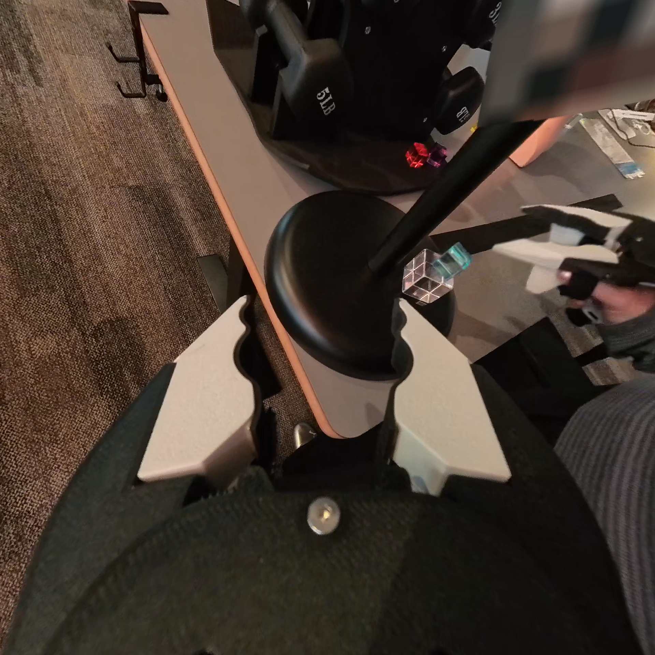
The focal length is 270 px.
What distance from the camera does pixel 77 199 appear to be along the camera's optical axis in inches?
37.02

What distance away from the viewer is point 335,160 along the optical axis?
15.37 inches

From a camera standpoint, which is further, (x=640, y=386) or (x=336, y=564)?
(x=640, y=386)

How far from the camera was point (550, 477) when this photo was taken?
0.060 metres

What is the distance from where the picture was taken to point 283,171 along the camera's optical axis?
36.3 centimetres

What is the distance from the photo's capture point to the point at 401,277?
322 mm

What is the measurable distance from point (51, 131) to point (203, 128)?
3.819 feet

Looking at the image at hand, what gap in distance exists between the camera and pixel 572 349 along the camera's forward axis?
169.0 cm

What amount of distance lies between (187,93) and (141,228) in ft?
2.604

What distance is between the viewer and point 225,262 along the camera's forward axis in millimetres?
1043

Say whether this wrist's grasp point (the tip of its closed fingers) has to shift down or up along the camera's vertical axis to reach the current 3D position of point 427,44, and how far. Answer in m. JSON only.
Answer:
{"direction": "up", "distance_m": 0.340}

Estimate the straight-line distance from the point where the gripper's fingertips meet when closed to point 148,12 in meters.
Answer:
0.534

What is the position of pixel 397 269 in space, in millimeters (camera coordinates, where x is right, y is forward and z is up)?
(83, 324, 69)

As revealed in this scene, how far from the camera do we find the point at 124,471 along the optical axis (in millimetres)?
60

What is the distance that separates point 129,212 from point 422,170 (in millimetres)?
1026

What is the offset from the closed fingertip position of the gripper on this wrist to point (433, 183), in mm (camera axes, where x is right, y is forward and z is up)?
(82, 61, 97)

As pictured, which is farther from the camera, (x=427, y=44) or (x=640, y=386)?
(x=427, y=44)

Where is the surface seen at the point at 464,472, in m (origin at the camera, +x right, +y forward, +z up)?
(0.030, 0.061, -0.032)

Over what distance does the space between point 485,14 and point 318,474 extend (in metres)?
0.706

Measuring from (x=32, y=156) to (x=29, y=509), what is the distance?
1.101 m

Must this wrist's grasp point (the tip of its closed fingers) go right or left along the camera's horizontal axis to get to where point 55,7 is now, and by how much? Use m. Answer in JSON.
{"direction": "left", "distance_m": 1.195}

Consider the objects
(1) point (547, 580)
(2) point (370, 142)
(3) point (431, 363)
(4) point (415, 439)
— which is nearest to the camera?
(1) point (547, 580)

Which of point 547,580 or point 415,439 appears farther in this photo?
point 415,439

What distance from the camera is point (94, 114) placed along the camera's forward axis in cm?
108.2

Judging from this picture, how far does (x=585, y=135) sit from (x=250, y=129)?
1168 millimetres

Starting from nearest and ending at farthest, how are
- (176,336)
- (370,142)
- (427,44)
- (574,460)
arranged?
(574,460), (427,44), (370,142), (176,336)

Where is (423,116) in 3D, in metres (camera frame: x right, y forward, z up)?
(0.159, 0.452, 0.347)
